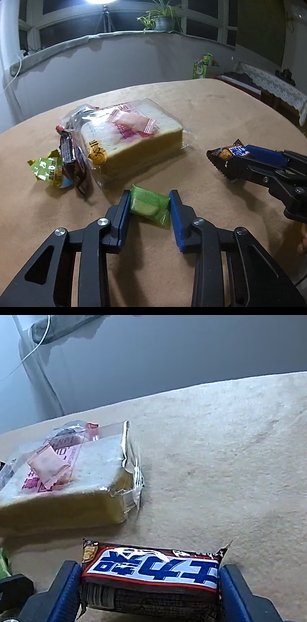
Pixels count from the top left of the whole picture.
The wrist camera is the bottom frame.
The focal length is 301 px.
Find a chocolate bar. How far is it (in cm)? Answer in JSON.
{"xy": [150, 575], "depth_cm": 11.2}
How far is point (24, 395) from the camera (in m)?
0.79
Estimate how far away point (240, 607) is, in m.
0.09
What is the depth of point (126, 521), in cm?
18.9
